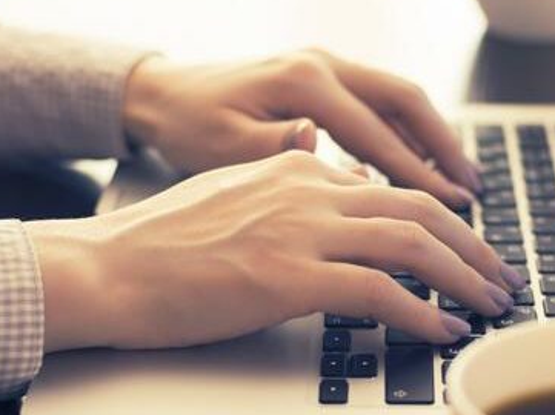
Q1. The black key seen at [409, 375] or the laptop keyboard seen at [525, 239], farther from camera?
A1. The laptop keyboard is further.

